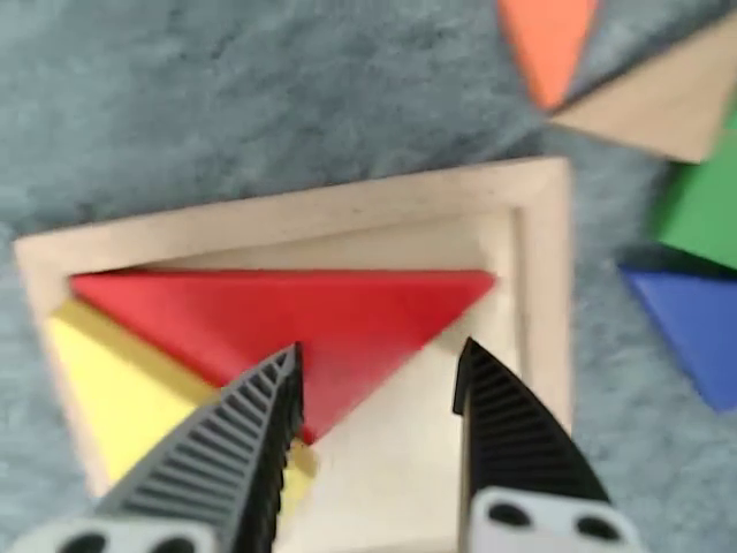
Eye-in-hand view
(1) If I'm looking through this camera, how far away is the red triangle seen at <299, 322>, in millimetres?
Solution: 127 mm
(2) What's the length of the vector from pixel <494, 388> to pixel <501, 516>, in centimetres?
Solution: 3.4 cm
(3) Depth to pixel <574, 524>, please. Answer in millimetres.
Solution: 73 mm
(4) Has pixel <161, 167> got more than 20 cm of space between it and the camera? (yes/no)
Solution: no
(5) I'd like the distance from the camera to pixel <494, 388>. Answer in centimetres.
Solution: 10.7 cm
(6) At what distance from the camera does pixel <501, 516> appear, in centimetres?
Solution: 7.6 cm
